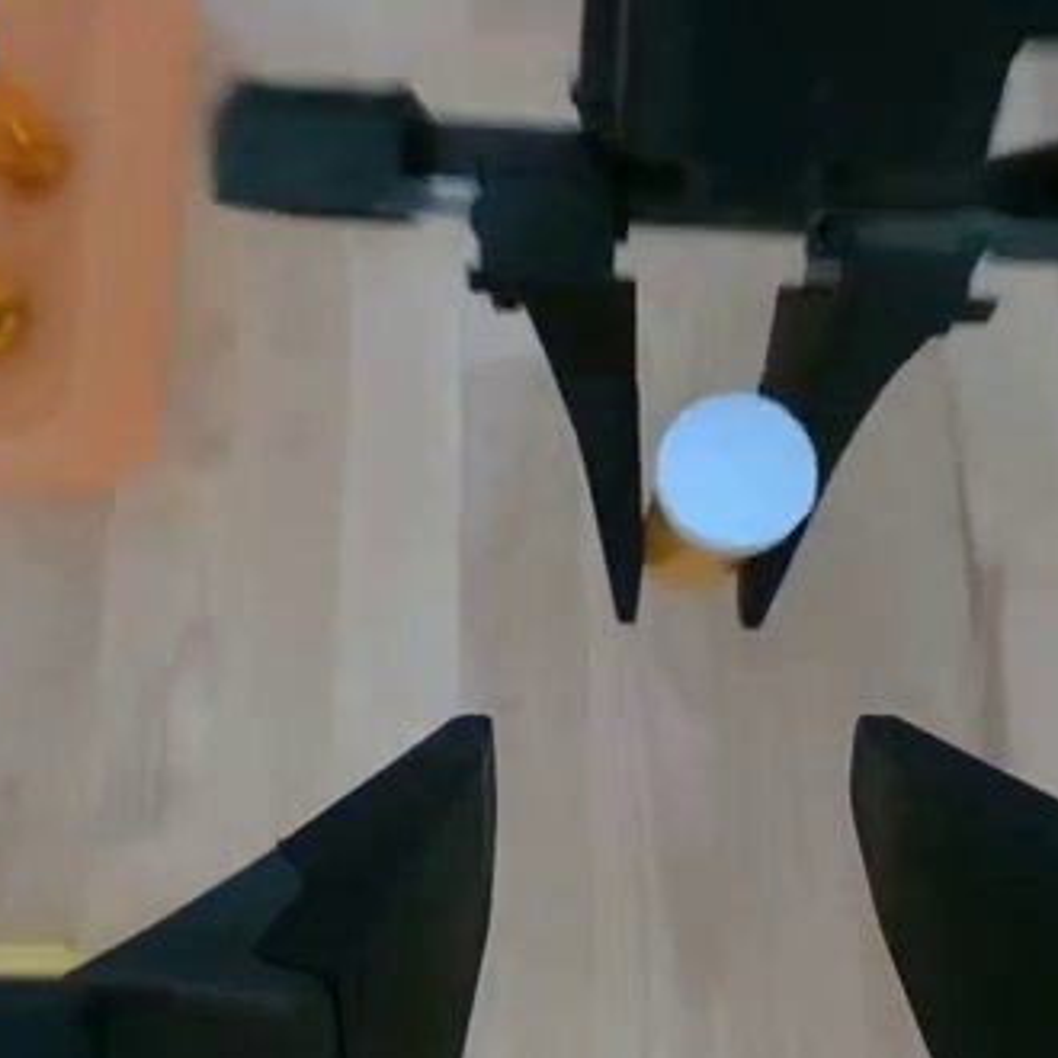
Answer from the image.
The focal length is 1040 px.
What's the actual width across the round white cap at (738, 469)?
Probably around 0.026 m.
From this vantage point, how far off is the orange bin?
0.372 m from the camera.
